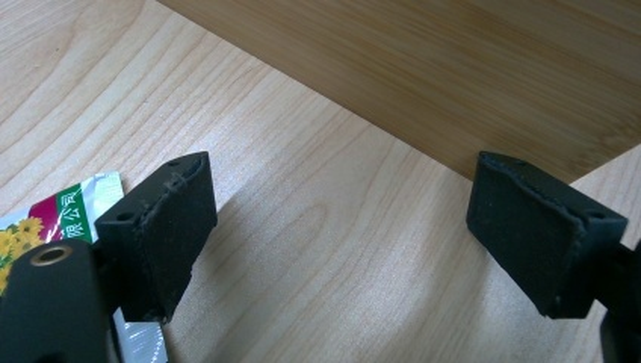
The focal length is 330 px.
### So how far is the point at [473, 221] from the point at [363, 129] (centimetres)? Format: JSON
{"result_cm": 4.7}

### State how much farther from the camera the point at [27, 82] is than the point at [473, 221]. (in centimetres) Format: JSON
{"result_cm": 3.2}

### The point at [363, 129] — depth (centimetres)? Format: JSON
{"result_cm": 11.4}

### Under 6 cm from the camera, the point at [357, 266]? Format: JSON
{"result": false}

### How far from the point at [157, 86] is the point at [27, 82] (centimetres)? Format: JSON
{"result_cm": 4.8}

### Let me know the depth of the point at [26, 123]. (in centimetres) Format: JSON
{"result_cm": 11.3}

